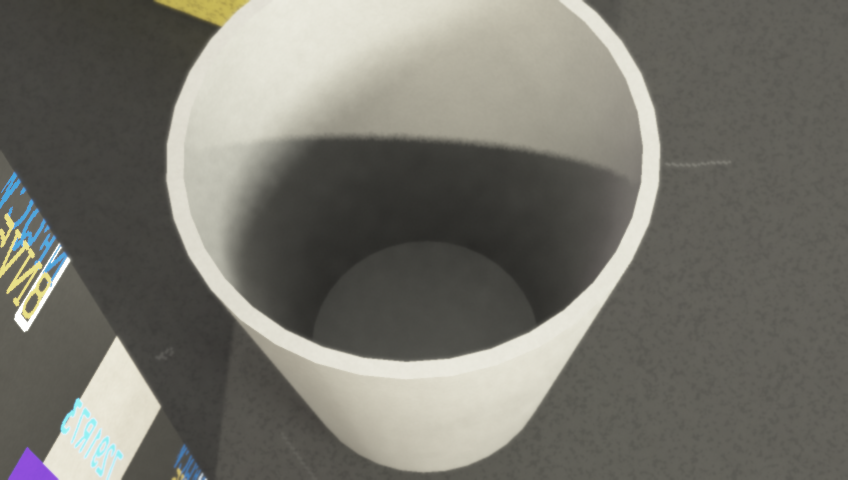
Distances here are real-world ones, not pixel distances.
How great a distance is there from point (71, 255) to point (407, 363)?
15.2cm

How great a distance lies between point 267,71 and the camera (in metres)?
0.272

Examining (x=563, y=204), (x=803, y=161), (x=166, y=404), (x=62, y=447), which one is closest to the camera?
(x=62, y=447)

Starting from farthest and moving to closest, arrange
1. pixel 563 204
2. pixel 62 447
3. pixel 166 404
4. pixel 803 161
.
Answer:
pixel 803 161 > pixel 166 404 > pixel 563 204 > pixel 62 447

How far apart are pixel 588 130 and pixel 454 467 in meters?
0.095

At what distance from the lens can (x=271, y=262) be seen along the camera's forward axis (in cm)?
30.2

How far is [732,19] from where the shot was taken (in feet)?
1.241

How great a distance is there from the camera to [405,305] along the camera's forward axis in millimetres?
341

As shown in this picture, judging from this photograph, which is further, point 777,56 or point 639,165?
point 777,56

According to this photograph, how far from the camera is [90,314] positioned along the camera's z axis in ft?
0.725

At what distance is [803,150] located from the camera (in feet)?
1.184

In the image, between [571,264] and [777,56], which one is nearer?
[571,264]

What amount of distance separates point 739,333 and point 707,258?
21 millimetres

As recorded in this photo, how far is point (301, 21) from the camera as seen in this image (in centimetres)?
26.9

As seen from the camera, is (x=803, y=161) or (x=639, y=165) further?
(x=803, y=161)

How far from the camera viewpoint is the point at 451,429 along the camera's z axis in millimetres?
276

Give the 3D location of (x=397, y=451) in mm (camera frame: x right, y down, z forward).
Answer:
(-6, 46, 301)

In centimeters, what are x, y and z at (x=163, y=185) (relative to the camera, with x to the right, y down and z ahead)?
(-6.8, -1.4, 36.1)

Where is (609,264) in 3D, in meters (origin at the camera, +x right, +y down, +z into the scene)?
(0.031, 0.004, 0.236)

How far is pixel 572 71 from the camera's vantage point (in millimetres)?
269

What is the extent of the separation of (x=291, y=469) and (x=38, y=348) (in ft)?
0.423

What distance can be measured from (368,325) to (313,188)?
0.146 ft

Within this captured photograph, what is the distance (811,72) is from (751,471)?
11.2cm
